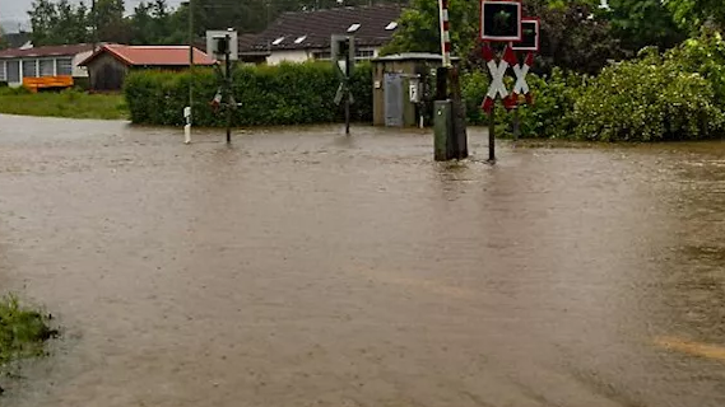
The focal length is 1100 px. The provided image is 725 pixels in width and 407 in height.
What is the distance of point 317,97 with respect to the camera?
1393 inches

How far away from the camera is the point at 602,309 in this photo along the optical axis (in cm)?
759

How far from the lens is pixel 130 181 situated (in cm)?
1647

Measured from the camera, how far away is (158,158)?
21440mm

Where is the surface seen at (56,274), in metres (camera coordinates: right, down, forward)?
(-2.41, 0.57, 8.54)

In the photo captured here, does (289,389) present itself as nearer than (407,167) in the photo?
Yes

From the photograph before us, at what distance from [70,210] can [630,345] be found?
7.75 m

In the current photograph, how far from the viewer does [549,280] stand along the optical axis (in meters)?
8.58

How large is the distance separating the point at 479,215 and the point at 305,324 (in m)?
5.67

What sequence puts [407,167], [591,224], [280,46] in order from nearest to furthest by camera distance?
[591,224] < [407,167] < [280,46]

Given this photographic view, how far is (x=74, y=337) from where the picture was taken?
21.3 ft

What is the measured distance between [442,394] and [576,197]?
884 cm

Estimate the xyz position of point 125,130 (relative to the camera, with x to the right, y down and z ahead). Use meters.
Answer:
(-7.20, -2.21, 33.02)

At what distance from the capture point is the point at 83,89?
7616cm

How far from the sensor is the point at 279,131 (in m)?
31.5

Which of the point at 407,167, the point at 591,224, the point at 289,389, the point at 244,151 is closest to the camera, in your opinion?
the point at 289,389

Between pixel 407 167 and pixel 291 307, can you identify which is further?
pixel 407 167

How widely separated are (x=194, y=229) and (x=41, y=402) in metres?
5.89

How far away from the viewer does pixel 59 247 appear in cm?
988

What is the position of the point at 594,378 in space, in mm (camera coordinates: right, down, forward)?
(1154, 882, 5949)

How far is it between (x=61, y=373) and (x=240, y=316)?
1.62 m

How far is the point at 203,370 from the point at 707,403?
2.45 metres
